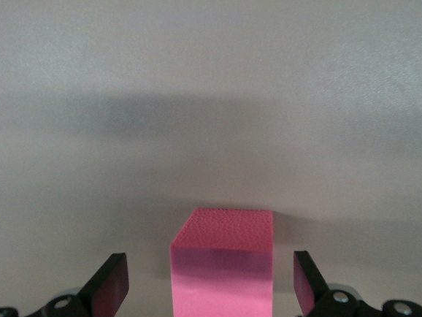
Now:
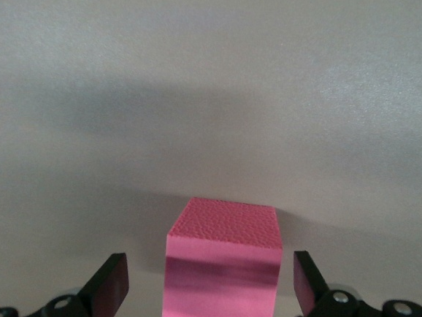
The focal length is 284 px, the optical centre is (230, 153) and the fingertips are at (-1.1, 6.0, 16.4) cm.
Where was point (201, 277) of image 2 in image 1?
[203, 282]
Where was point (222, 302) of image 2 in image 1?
[225, 303]
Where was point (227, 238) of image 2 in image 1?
[223, 244]
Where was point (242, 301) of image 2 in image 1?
[242, 302]
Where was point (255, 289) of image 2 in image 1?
[253, 291]
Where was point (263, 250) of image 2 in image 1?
[256, 254]
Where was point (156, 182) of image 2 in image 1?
[162, 195]
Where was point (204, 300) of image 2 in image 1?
[209, 302]
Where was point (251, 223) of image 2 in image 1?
[247, 228]
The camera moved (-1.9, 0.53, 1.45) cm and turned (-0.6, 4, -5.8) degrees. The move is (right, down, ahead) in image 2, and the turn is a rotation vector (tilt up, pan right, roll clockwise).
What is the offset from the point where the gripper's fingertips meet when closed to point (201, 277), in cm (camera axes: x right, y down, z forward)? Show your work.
In image 1: (203, 282)
Lens distortion: small
Without the rotation = (203, 282) rotated by (0.6, -4, 5.8) degrees = (170, 275)
Parallax in x = 170 - 201 = -31 px
Pixels from centre = 170 - 230 = -60 px
Depth = (focal length * move right - pixels from centre * move ahead) / parallax = (284 * (-1.9) - (-60) * 1.45) / (-31) = (-539.6 - (-87)) / (-31) = -452.6 / (-31) = 14.6 cm
Right of the camera = (x - centre x) * depth / focal length = (201 - 230) * 14.6 / 284 = -1.5 cm
Down from the camera = (y - centre y) * depth / focal length = (277 - 153) * 14.6 / 284 = 6.4 cm
From the fingertips = (right, down, depth) - fingertips = (-1.5, 6.4, 14.6) - (-1.1, 6.0, 16.4) = (-0.4, 0.4, -1.8) cm
Is that point where the fingertips would close? yes
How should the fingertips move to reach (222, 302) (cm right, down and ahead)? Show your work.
In image 1: (225, 303)
Lens distortion: small
Without the rotation = (225, 303) rotated by (0.6, -4, 5.8) degrees = (190, 298)
Parallax in x = 190 - 222 = -32 px
Pixels from centre = 190 - 230 = -40 px
Depth = (focal length * move right - pixels from centre * move ahead) / parallax = (284 * (-1.9) - (-40) * 1.45) / (-32) = (-539.6 - (-58)) / (-32) = -481.6 / (-32) = 15.1 cm
Right of the camera = (x - centre x) * depth / focal length = (222 - 230) * 15.1 / 284 = -0.4 cm
Down from the camera = (y - centre y) * depth / focal length = (302 - 153) * 15.1 / 284 = 7.9 cm
From the fingertips = (right, down, depth) - fingertips = (-0.4, 7.9, 15.1) - (-1.1, 6.0, 16.4) = (0.7, 1.9, -1.3) cm
Is that point where the fingertips would close? no
